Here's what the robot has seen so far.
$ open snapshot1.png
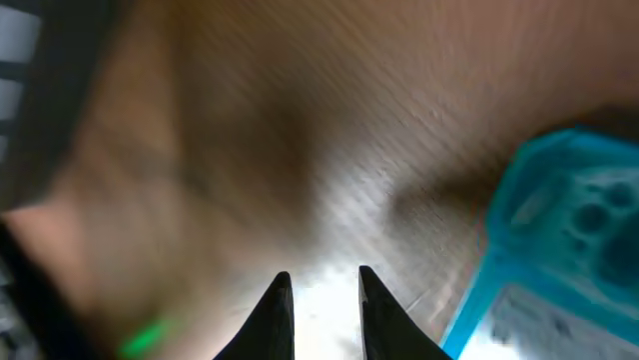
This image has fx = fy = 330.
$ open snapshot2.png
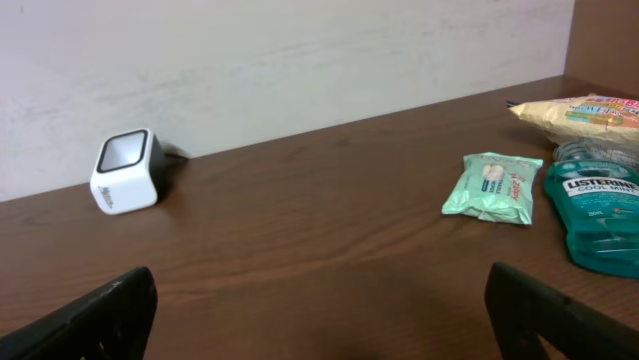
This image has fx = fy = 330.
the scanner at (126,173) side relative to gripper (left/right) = left
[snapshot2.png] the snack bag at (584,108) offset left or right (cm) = 28.6 right
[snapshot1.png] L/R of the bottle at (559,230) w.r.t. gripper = right
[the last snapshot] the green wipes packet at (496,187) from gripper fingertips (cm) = 30.1
